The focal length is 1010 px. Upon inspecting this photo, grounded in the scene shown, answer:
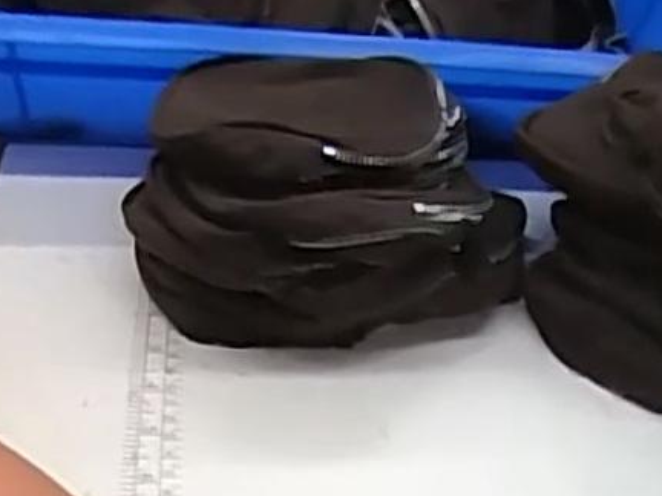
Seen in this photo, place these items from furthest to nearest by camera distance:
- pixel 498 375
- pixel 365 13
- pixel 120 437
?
pixel 365 13, pixel 498 375, pixel 120 437

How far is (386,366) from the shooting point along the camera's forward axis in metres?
0.461

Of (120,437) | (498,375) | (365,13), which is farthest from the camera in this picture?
(365,13)

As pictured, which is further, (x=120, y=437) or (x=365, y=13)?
(x=365, y=13)

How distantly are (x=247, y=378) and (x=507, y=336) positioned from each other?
0.131 metres

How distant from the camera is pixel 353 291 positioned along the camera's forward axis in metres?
0.438

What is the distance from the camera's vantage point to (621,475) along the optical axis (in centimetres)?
41.0

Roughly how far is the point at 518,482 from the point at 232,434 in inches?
4.61

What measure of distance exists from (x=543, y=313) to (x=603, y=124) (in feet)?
0.346

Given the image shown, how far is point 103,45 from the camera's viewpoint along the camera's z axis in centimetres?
54.3

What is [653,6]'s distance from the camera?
0.664 m

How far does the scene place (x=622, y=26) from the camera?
0.710 m

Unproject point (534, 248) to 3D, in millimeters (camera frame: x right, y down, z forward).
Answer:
(112, 0, 549)

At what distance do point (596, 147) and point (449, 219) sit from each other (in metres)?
0.095

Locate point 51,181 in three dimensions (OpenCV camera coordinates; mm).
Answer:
(-151, -36, 558)

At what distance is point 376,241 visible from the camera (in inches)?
17.00

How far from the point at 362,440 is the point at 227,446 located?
0.054 meters

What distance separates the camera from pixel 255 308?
17.58 inches

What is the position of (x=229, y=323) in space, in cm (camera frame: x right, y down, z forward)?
(-4.5, 3.4, 45.7)

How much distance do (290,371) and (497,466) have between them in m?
0.106

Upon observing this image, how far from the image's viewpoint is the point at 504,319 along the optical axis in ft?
1.630

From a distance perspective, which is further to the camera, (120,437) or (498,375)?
(498,375)

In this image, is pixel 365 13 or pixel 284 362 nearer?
pixel 284 362
